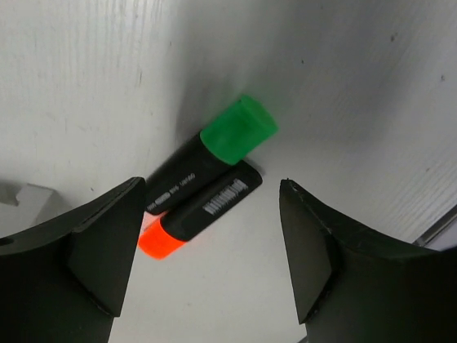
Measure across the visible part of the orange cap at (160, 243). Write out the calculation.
Actual size ≈ 2.5 cm
Opposite edges: (145, 229), (172, 253)
Size in the image = √((172 − 145)² + (253 − 229)²) = 36 px
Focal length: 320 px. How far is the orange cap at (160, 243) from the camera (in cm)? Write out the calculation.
Depth = focal length × actual size ÷ size in the image = 320 × 2.5 ÷ 36 = 22.2 cm
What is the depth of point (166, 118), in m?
0.176
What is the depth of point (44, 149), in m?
0.196
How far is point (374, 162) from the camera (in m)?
0.186
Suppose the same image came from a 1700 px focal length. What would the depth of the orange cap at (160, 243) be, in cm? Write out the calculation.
Depth = focal length × actual size ÷ size in the image = 1700 × 2.5 ÷ 36 = 118.1 cm
